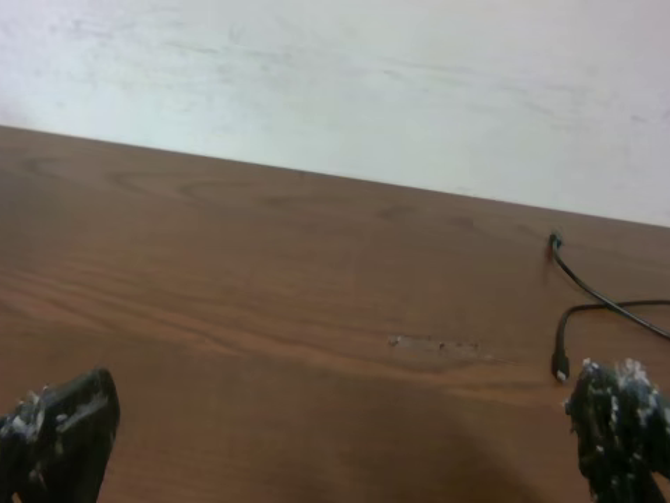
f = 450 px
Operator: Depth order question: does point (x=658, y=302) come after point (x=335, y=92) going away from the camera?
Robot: No.
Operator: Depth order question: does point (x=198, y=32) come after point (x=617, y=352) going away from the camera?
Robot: Yes.
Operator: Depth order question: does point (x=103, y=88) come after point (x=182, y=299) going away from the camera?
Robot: Yes.
